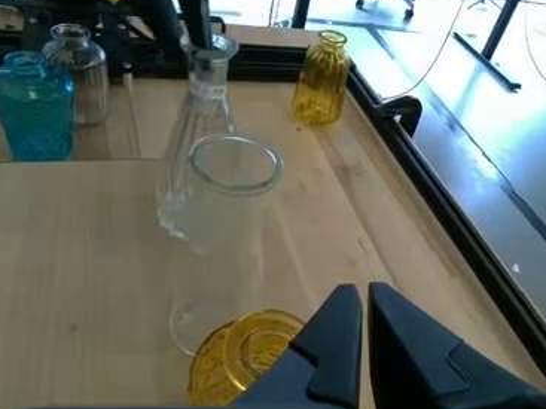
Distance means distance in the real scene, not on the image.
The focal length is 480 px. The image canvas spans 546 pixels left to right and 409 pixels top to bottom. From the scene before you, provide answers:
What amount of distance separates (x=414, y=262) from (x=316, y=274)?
0.353 ft

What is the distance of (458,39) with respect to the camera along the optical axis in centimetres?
345.9

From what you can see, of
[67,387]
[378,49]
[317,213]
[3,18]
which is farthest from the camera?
[378,49]

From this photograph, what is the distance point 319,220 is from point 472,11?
3.92 m

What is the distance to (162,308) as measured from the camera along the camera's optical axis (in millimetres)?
343

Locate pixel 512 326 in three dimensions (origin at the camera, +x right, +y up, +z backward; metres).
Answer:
(0.226, -0.115, -0.435)

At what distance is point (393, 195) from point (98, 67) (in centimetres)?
34.7

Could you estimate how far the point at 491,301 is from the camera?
1.495 ft

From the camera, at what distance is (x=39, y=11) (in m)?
0.60

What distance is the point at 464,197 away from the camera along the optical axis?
2098 millimetres

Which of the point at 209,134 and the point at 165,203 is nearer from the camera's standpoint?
the point at 209,134

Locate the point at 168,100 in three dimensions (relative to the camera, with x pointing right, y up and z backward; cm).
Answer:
(-12.7, 12.8, -62.2)

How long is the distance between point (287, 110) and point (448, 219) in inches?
10.14

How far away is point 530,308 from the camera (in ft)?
1.43

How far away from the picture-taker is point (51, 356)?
12.02 inches

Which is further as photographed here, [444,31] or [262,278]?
[444,31]

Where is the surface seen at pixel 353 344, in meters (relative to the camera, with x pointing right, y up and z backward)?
(0.013, -0.022, -0.074)

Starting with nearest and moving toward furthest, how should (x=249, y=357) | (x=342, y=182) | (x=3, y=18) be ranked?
1. (x=249, y=357)
2. (x=342, y=182)
3. (x=3, y=18)

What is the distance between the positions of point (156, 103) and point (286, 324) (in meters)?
0.45

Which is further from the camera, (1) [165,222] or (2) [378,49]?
(2) [378,49]

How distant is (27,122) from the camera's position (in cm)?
46.3

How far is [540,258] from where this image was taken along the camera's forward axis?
6.139 ft

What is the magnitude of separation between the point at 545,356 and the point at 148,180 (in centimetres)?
38.2
